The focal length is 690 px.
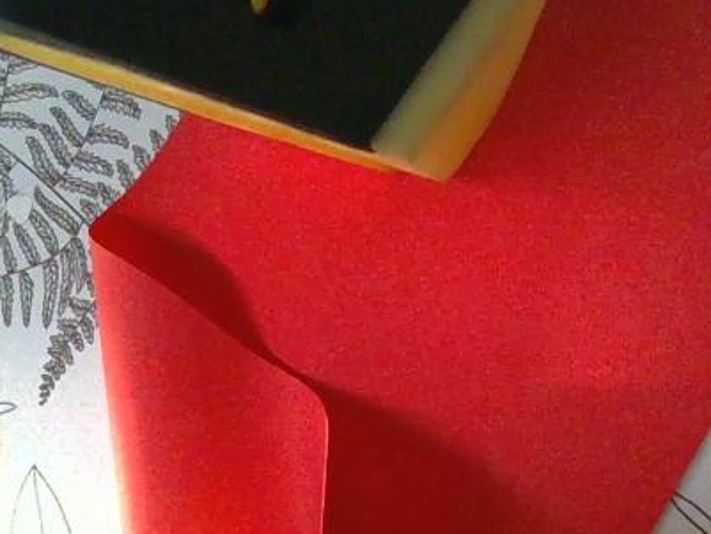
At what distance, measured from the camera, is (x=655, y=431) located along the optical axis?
0.284 feet

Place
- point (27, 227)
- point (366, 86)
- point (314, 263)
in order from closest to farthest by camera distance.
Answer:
point (366, 86) < point (314, 263) < point (27, 227)

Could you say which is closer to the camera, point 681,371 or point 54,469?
point 681,371

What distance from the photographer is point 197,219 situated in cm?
11.9

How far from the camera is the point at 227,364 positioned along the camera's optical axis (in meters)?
0.108

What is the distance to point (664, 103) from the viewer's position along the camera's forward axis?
9.9 cm

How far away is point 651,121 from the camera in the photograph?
0.099 meters

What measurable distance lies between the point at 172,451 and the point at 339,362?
3.0cm

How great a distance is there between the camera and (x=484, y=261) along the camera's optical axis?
0.100 metres

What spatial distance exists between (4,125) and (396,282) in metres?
0.096

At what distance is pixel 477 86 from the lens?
0.243 feet

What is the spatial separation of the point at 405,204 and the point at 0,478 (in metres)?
0.086

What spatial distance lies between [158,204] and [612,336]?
78mm

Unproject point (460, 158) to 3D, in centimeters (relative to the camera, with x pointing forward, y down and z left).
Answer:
(9.4, -1.4, -1.4)

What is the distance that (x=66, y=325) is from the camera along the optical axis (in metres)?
0.123

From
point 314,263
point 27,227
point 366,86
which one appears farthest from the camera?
point 27,227

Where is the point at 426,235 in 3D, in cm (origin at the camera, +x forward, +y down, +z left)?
(10.3, -0.5, -1.0)

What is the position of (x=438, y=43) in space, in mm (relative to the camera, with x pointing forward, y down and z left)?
(66, -20, -8)

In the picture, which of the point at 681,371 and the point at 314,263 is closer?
the point at 681,371

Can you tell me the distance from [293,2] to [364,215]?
0.053 m

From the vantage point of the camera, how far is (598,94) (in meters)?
0.102

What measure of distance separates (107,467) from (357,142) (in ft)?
0.252
